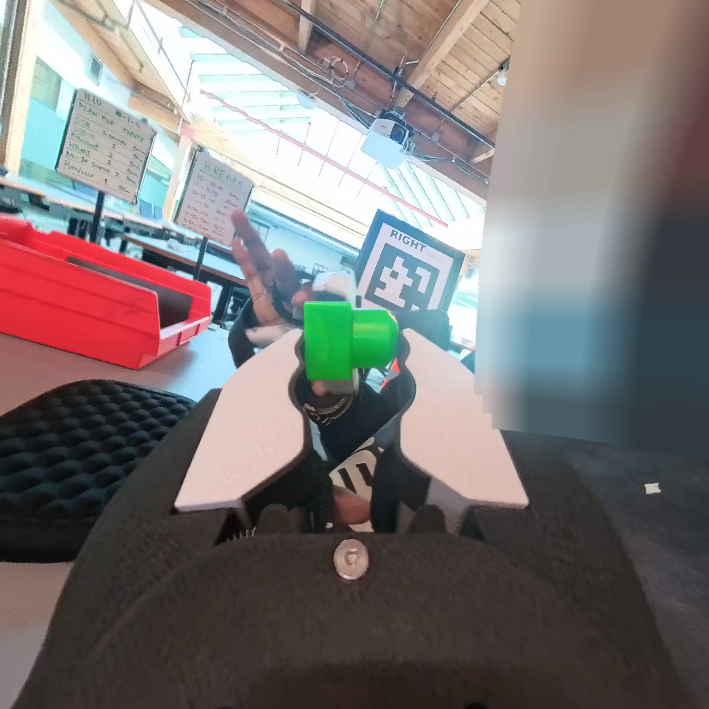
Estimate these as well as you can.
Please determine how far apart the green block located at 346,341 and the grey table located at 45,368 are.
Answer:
361 mm.
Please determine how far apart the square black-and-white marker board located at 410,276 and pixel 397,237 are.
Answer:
97 mm.
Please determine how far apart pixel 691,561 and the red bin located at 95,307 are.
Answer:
495 mm.
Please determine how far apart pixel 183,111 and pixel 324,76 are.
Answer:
3047 mm.
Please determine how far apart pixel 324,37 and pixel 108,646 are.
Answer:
4848 mm.
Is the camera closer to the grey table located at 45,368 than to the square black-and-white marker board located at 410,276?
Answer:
Yes.
